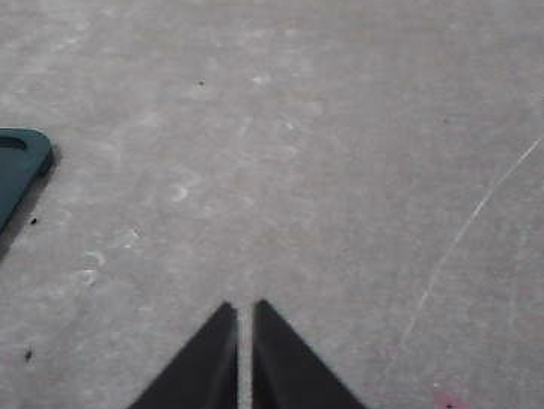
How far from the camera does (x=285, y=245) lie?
1.047ft

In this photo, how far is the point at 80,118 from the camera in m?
0.408

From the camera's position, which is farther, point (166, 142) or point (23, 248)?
point (166, 142)

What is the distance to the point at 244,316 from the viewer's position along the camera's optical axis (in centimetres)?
28.3

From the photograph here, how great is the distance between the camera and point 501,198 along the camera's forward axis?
1.160ft

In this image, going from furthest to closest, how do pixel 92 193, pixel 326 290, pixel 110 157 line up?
pixel 110 157 → pixel 92 193 → pixel 326 290

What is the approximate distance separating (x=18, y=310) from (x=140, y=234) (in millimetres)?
66

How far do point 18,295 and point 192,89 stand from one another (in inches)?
7.78

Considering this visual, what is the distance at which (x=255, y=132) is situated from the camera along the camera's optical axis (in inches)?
15.74

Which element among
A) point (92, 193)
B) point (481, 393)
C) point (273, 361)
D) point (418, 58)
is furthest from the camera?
point (418, 58)

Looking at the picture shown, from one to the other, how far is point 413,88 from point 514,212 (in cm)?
13.3

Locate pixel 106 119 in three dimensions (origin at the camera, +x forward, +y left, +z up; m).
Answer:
(0.407, 0.101, 0.051)

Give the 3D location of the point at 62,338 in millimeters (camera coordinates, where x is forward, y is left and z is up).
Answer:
(271, 83, -53)

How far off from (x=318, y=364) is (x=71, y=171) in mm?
291

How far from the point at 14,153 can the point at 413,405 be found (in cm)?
24.7

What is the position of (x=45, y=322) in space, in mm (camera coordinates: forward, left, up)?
(277, 92, -48)

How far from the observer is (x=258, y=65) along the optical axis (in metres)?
0.471

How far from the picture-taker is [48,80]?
44.6cm

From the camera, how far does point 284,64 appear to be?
474 mm

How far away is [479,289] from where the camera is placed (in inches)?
11.85

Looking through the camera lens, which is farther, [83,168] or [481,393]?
[83,168]

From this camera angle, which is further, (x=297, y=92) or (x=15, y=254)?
(x=297, y=92)
